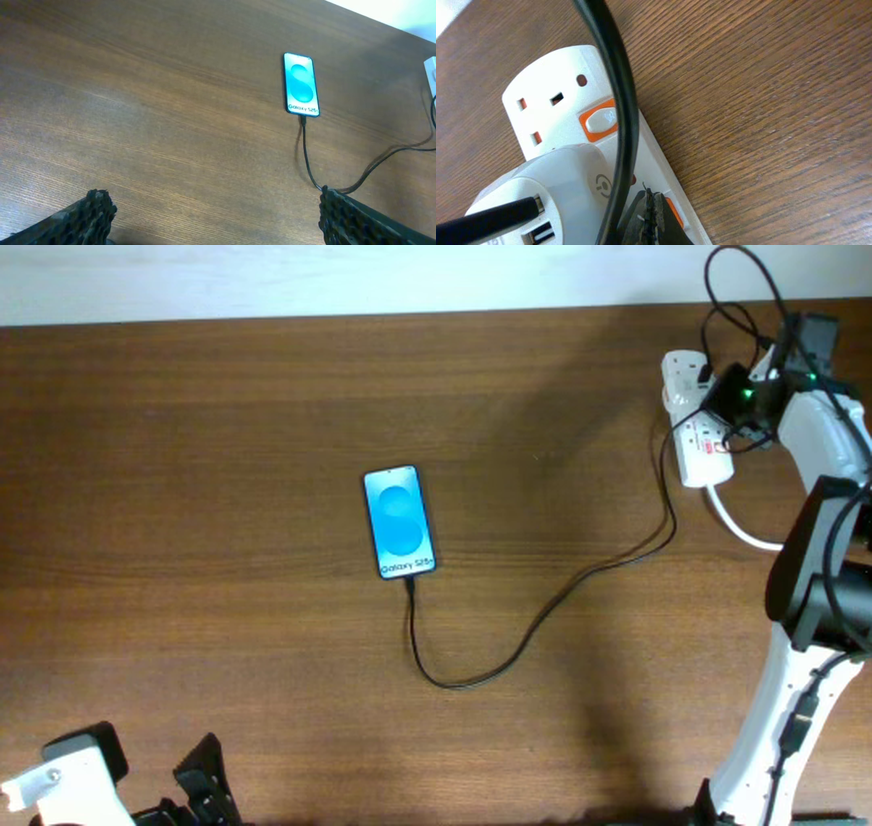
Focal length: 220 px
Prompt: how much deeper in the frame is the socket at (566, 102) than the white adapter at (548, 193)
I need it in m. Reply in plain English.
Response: The socket at (566, 102) is more remote from the camera than the white adapter at (548, 193) by 0.039 meters.

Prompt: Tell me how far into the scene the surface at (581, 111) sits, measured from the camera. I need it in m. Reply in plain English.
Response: The surface at (581, 111) appears at a camera distance of 0.110 meters.

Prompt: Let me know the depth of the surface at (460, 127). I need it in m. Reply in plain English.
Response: The distance from the camera to the surface at (460, 127) is 0.178 meters.

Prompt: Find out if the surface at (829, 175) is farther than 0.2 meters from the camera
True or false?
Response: false

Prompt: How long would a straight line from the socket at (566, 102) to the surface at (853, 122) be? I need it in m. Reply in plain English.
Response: The socket at (566, 102) and the surface at (853, 122) sit about 0.133 meters from each other.

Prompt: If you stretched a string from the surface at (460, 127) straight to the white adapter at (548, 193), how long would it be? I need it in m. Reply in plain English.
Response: distance from the surface at (460, 127) to the white adapter at (548, 193) is roughly 0.161 meters

